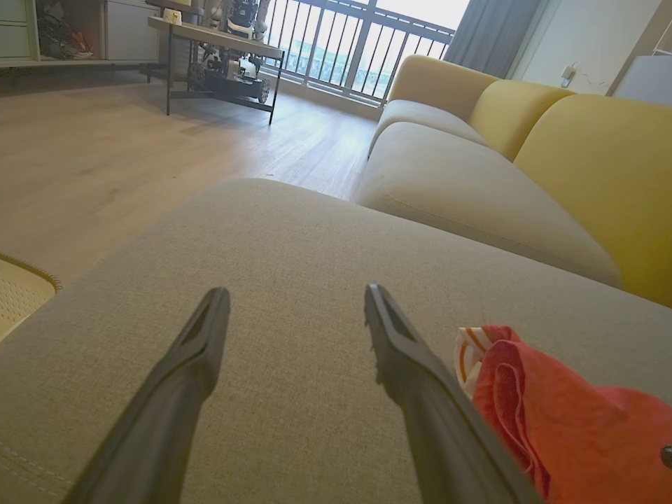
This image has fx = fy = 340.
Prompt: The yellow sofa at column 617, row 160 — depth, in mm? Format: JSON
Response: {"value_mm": 1001}

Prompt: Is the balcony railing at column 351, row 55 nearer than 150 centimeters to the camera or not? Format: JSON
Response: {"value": false}

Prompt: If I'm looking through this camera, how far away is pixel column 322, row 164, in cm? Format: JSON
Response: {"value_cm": 197.2}

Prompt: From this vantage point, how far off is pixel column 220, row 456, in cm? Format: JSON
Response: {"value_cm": 18.4}

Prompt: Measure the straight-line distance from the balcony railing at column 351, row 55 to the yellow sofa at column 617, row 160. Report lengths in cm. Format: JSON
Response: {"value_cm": 336.6}

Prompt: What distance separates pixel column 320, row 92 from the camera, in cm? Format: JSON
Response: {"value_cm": 379.6}

